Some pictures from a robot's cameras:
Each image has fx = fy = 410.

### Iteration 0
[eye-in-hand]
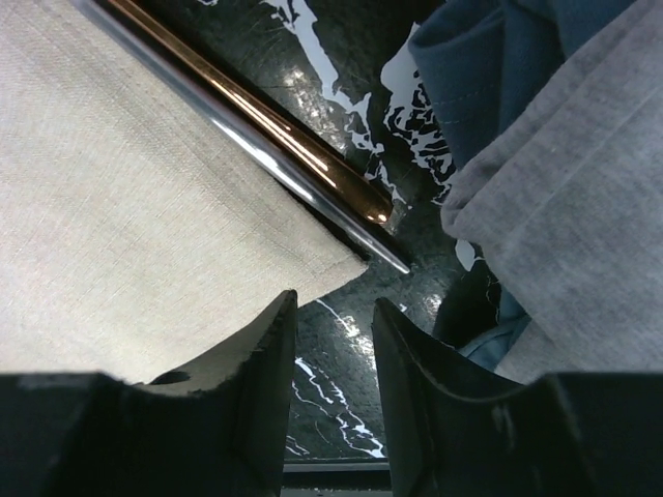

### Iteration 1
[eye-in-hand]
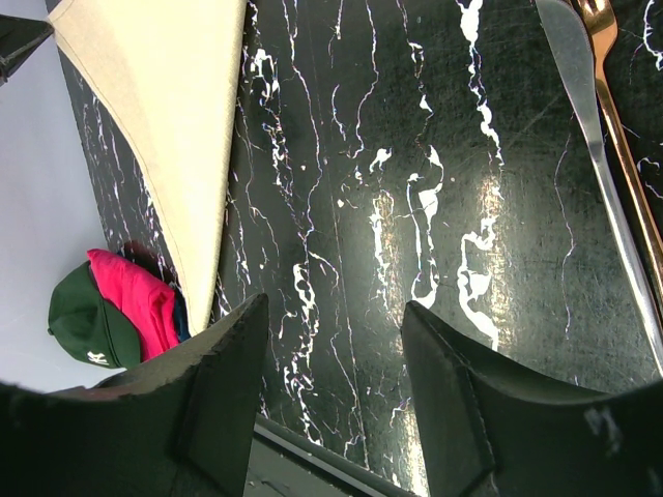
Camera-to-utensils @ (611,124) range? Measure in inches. 7.6 inches
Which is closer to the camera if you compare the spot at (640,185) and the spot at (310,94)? the spot at (640,185)
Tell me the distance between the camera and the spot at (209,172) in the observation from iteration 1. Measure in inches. 17.3 inches
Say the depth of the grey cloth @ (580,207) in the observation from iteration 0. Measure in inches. 3.6 inches
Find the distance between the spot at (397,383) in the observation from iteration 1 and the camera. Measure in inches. 13.1 inches
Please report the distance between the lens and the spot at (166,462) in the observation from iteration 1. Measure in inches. 2.5 inches
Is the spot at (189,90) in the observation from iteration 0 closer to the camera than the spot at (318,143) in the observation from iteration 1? yes
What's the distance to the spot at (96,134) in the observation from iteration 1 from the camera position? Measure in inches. 25.7 inches
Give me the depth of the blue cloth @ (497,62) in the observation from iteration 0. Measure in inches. 3.7 inches
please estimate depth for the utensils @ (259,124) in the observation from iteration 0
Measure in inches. 5.2 inches
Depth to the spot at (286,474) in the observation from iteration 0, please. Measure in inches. 12.7 inches
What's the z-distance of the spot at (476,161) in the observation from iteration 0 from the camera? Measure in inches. 3.6 inches
